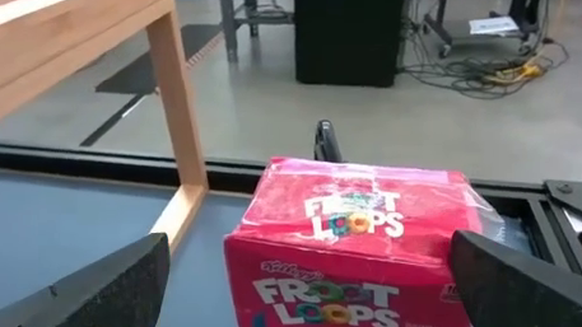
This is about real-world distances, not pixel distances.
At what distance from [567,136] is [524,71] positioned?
729 millimetres

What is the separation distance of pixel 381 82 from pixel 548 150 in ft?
3.225

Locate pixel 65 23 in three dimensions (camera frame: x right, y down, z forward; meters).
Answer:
(-0.088, -0.055, 0.162)

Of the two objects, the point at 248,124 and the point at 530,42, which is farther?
the point at 530,42

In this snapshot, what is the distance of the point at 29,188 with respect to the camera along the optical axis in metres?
0.336

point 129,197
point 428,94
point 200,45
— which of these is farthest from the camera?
point 200,45

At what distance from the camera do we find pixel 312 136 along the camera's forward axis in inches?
81.24

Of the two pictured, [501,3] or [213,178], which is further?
[501,3]

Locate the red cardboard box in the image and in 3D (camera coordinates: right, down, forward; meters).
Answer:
(353,281), at (0.017, 0.032, 0.111)

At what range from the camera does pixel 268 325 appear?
0.127 metres

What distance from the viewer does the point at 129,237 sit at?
0.286 m

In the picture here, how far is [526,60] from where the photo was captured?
2666 mm

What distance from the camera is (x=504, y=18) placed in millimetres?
3057

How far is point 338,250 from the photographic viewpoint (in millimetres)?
109

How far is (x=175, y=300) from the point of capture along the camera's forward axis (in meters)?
0.238

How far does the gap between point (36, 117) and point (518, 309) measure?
2622mm

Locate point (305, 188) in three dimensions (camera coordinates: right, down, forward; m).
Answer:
(0.004, 0.008, 0.129)

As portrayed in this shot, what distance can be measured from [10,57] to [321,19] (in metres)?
2.393
